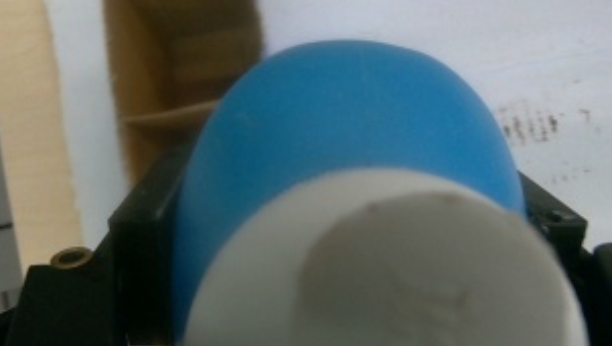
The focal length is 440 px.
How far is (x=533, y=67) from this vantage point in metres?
0.439

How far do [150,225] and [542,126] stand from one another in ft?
1.476

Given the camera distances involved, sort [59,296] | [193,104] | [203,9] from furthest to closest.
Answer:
[193,104] → [203,9] → [59,296]

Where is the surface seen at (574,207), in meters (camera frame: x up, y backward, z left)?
(-0.033, -0.443, -0.261)

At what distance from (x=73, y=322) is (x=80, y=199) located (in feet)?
1.424

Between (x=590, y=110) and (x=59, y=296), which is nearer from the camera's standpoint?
(x=59, y=296)

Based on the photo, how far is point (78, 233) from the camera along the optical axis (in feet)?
1.492

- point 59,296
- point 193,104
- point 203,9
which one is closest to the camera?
point 59,296

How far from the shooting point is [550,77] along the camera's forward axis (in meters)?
0.440

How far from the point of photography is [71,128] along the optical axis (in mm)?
442

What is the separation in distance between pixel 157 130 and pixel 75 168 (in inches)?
7.99

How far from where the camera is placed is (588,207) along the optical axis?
0.443 metres

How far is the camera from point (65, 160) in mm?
452

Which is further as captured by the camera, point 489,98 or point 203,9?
point 489,98

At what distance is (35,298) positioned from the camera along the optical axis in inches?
2.52

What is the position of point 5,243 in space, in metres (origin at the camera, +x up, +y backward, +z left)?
(-0.190, -1.129, 0.804)

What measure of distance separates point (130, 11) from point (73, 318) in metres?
0.311

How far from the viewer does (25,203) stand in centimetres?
45.7

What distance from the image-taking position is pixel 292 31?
436mm

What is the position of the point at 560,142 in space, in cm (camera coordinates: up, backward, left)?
(3.0, -44.2, -24.8)

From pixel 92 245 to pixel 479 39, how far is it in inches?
17.49

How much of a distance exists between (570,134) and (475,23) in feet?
0.470

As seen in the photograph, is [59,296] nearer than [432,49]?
Yes
